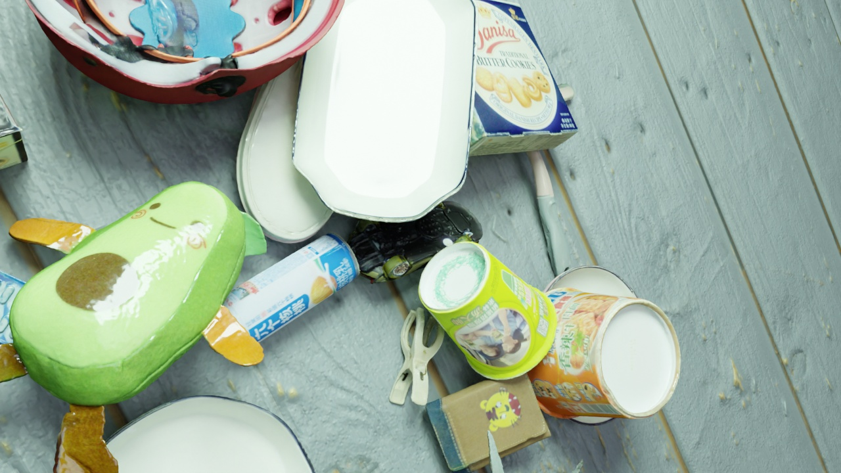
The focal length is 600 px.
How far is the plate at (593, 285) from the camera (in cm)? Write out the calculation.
Edge pixels: (578, 266), (608, 421)
Actual size ~ 19.5 cm
Size in pixels = sqrt((608 - 578)**2 + (421 - 266)**2) = 158 px
Distance from the camera = focal length * actual size / size in pixels = 600 * 19.5 / 158 = 74.1 cm
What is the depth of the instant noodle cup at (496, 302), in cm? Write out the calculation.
Edge pixels: (443, 247), (535, 366)
Actual size ~ 15.2 cm
Size in pixels = sqrt((535 - 443)**2 + (366 - 247)**2) = 150 px
Distance from the camera = focal length * actual size / size in pixels = 600 * 15.2 / 150 = 60.8 cm
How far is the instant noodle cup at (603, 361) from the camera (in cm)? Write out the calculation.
Edge pixels: (527, 374), (679, 374)
Actual size ~ 16.4 cm
Size in pixels = 679 - 527 = 152 px
Distance from the camera = focal length * actual size / size in pixels = 600 * 16.4 / 152 = 64.7 cm
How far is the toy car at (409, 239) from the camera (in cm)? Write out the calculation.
Edge pixels: (354, 255), (481, 226)
Actual size ~ 13.7 cm
Size in pixels = sqrt((481 - 354)**2 + (255 - 226)**2) = 130 px
Distance from the camera = focal length * actual size / size in pixels = 600 * 13.7 / 130 = 63.2 cm
